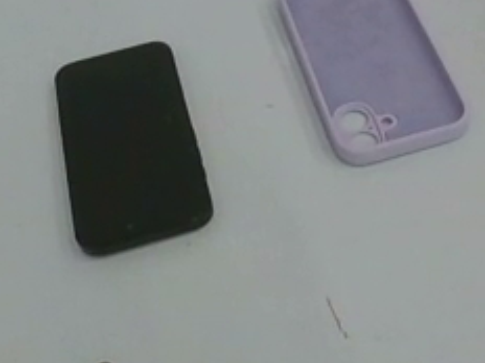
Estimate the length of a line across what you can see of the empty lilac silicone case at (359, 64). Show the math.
True span: about 7.8 cm
Edges: (307, 86), (427, 37)
Apparent span = sqrt((427 - 307)^2 + (86 - 37)^2) = 130 px
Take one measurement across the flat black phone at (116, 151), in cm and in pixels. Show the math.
True span: about 7.1 cm
Edges: (66, 165), (194, 131)
Apparent span = sqrt((194 - 66)^2 + (165 - 131)^2) = 132 px
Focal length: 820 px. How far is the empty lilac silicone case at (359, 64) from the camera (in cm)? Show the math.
Distance = focal length * true span / apparent span = 820 * 7.8 / 130 = 49.2 cm
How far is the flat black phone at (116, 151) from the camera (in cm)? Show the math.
Distance = focal length * true span / apparent span = 820 * 7.1 / 132 = 44.1 cm
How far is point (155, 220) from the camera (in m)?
0.417
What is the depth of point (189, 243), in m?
0.418
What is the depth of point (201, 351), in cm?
38.4
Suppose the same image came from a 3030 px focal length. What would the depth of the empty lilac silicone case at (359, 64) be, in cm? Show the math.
Distance = focal length * true span / apparent span = 3030 * 7.8 / 130 = 181.8 cm
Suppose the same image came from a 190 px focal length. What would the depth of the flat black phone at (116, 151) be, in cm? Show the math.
Distance = focal length * true span / apparent span = 190 * 7.1 / 132 = 10.2 cm
